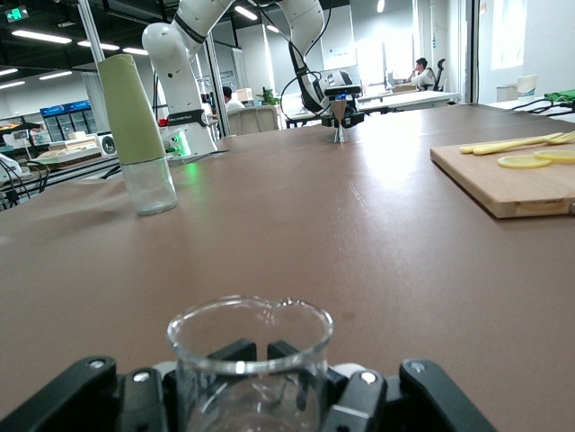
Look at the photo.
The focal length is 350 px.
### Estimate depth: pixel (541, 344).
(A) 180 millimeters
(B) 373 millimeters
A

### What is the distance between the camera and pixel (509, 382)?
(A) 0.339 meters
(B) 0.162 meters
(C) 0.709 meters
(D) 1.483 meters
B

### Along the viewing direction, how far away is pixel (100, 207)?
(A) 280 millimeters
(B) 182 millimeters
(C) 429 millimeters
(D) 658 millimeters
D

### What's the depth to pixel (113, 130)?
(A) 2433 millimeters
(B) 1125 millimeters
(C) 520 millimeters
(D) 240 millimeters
C

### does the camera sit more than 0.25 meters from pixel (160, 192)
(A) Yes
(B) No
A

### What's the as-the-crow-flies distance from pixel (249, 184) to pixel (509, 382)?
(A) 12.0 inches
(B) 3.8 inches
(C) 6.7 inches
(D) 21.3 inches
D

